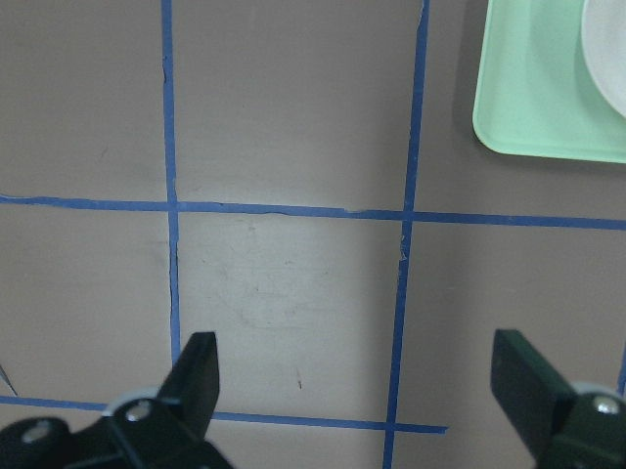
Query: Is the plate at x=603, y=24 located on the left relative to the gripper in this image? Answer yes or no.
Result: no
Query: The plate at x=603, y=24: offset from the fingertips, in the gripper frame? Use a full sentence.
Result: The hand-frame displacement from the fingertips to the plate at x=603, y=24 is 23.8cm right, 17.1cm up and 30.1cm forward.
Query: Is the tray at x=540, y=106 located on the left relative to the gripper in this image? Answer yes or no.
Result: no
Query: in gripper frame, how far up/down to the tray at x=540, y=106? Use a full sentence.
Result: In the tool frame, the vertical correction needed to align with the tray at x=540, y=106 is 9.9cm up.
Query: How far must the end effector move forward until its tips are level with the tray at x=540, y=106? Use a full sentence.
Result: Along the gripper's pointing direction, the tray at x=540, y=106 lies ahead of the fingertips by 30.2cm.
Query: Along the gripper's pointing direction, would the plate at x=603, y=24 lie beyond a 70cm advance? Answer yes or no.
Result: no
